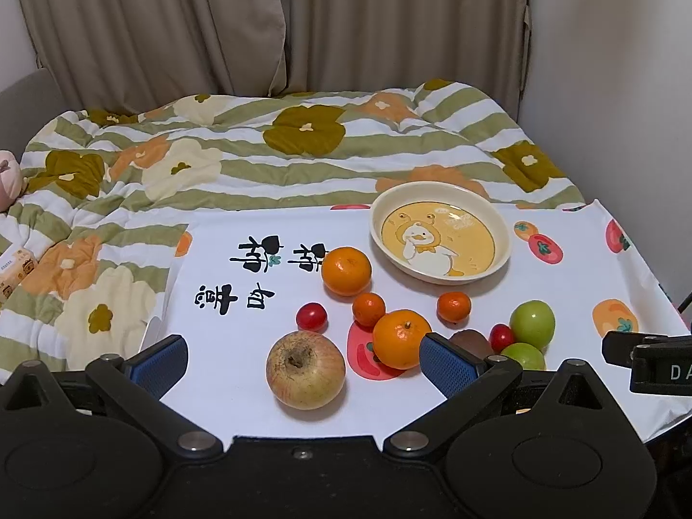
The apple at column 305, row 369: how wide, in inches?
2.8 inches
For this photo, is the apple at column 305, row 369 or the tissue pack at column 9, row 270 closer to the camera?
the apple
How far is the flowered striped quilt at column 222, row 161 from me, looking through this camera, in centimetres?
99.0 centimetres
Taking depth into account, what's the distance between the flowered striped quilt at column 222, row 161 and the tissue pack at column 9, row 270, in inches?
26.0 inches
